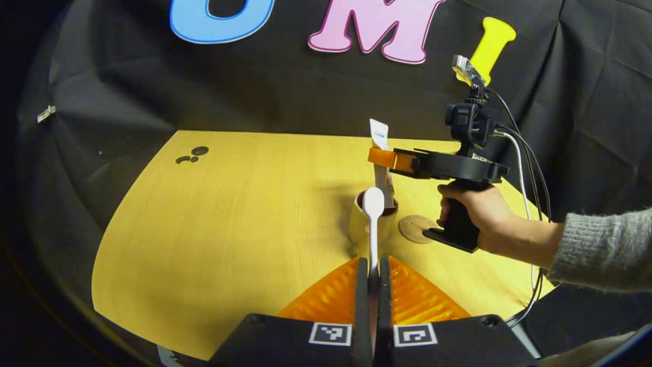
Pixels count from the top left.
For this image, is the spot at pixel column 223, row 185 less than 300mm away from the camera? Yes or no? -> no
At what distance from the camera does the spot at pixel column 213, row 184 appear? -> It's roughly 539mm from the lens.
Is the spot at pixel column 508, row 320 more in the foreground than the spot at pixel column 312, row 81? Yes or no? -> yes
In this picture, how far from the camera is the spot at pixel column 344, row 75? -> 621mm, roughly.
Compute the norm of the vector from the spot at pixel column 508, row 320 to the spot at pixel column 203, row 164. -> I'd say 788mm.
Camera distance of the spot at pixel column 191, row 101? -> About 635mm from the camera.
Taking depth into account, what's the distance between the spot at pixel column 344, row 75 and the spot at pixel column 223, row 185? -> I get 463mm.
Estimate the true distance between the spot at pixel column 191, row 101 and the spot at pixel column 312, row 81. -> It comes to 393mm.
